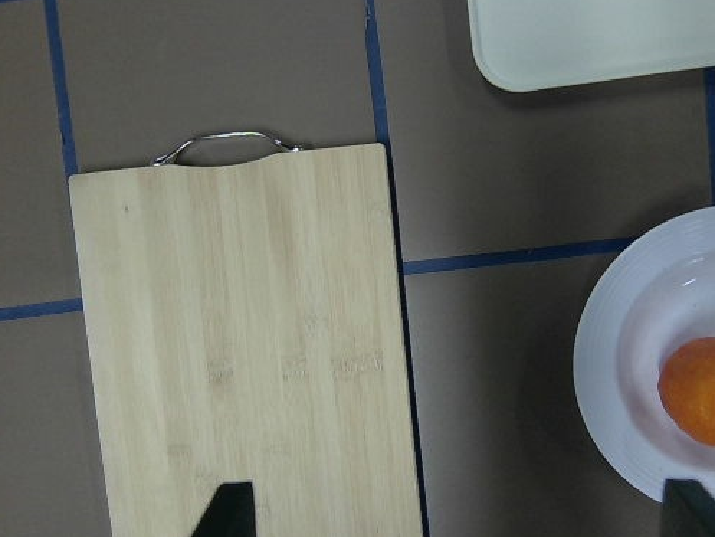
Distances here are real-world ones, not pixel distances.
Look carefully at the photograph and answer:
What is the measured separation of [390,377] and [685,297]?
225 mm

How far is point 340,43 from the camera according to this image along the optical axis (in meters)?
0.495

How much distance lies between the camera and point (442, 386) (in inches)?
20.04

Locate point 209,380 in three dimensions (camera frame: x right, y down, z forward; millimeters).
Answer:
(-113, 86, 522)

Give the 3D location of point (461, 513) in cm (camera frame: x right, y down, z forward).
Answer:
(8.0, 18.9, 51.4)

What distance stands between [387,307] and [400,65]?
180 mm

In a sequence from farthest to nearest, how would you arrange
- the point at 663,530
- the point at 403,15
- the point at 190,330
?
the point at 190,330, the point at 403,15, the point at 663,530

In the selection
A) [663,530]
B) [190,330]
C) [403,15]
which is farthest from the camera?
[190,330]

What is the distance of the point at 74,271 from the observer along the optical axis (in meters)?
0.534

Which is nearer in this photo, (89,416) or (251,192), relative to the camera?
(251,192)

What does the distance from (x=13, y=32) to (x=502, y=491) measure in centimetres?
51.4

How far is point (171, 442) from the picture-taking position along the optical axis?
52.9cm

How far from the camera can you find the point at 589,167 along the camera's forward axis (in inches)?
18.95

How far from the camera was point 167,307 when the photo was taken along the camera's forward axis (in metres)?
0.520

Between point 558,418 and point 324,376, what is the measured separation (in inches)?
7.13

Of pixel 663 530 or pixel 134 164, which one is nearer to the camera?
pixel 663 530

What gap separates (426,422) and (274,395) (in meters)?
0.119

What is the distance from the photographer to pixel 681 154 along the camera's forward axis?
1.551 feet

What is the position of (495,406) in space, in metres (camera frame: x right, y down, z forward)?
(0.105, 0.105, 0.505)

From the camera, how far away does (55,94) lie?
1.721 feet

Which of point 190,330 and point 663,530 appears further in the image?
point 190,330

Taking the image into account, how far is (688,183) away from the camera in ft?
1.556
